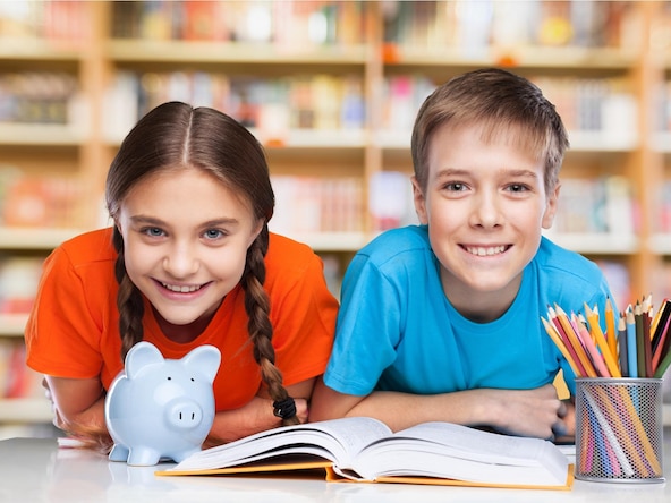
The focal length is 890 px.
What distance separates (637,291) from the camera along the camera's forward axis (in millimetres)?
2999

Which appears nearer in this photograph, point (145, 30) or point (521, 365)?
point (521, 365)

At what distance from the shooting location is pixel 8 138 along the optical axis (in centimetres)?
300

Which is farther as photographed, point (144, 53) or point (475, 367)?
point (144, 53)

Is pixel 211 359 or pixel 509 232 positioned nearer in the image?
pixel 211 359

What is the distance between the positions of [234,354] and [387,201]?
1828mm

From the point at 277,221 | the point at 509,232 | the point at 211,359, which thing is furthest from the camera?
the point at 277,221

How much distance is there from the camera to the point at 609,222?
301 cm

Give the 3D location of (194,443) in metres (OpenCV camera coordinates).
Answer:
(-0.15, 0.20, 0.95)

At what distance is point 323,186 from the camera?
3.03 m

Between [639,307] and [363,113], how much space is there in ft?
7.38

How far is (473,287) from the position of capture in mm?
1172

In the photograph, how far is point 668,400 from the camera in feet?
9.76

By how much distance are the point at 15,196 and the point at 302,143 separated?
99cm

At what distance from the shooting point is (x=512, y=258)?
3.78ft

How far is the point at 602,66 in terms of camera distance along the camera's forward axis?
308 cm

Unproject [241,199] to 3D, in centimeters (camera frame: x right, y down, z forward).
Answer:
(-11, -6, 109)

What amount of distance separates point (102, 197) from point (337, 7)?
1009mm

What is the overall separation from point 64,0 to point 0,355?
1.22m

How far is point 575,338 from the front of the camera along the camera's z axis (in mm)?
853

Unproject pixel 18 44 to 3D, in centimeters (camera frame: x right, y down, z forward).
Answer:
(-107, -70, 302)

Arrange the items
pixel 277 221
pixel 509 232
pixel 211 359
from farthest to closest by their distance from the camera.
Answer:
1. pixel 277 221
2. pixel 509 232
3. pixel 211 359

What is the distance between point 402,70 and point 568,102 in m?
0.58
